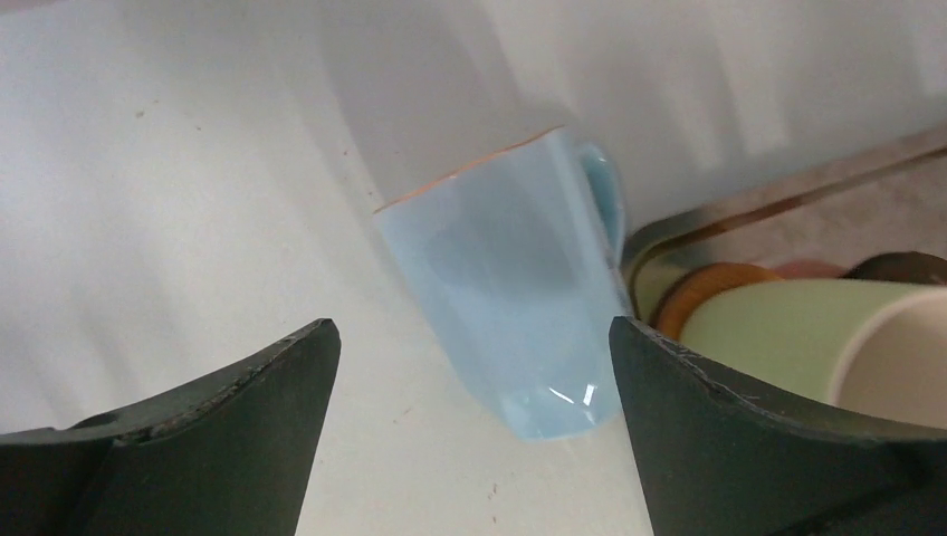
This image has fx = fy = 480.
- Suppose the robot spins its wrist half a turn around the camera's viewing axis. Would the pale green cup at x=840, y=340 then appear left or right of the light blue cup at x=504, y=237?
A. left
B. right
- A. left
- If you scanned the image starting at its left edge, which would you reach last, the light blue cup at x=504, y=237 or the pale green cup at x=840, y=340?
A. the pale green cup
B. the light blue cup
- A. the pale green cup
